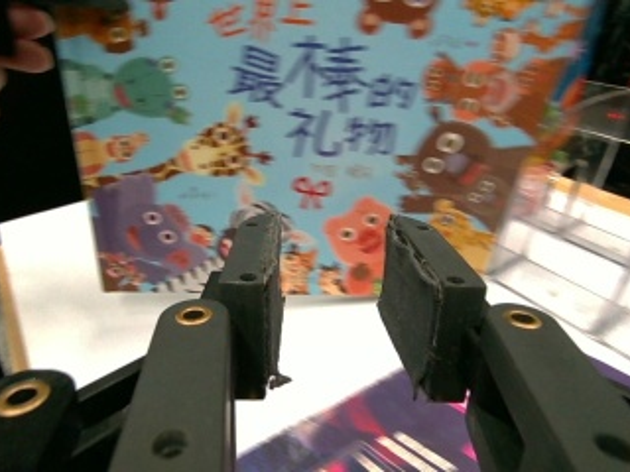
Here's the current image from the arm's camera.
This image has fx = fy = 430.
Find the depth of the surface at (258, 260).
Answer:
8.2 cm.
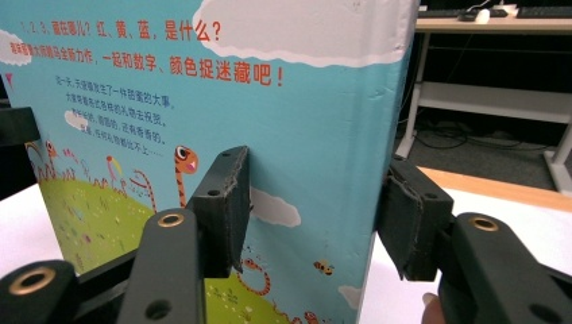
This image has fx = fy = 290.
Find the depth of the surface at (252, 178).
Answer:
9.8 cm.
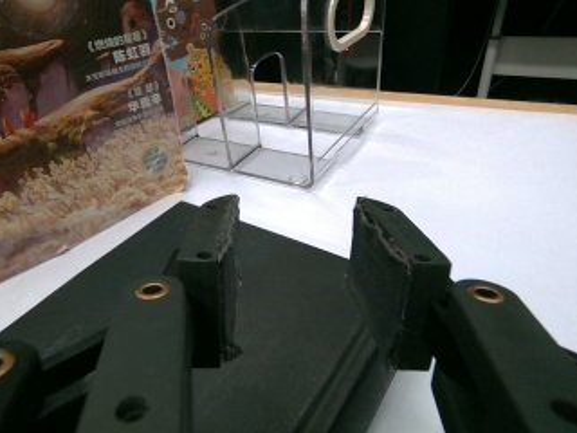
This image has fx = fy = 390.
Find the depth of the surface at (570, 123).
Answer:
36.3 cm.
